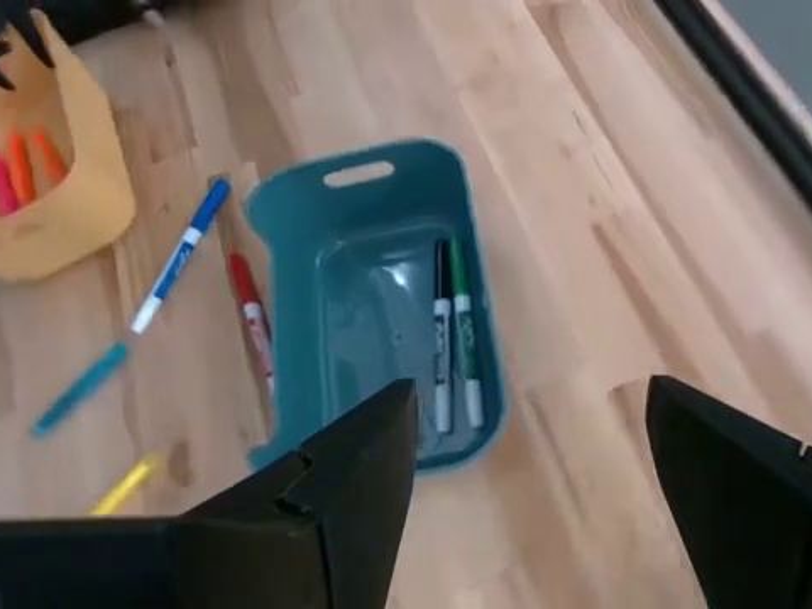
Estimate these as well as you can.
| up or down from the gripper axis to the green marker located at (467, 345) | down |
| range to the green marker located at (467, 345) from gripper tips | 0.260 m |
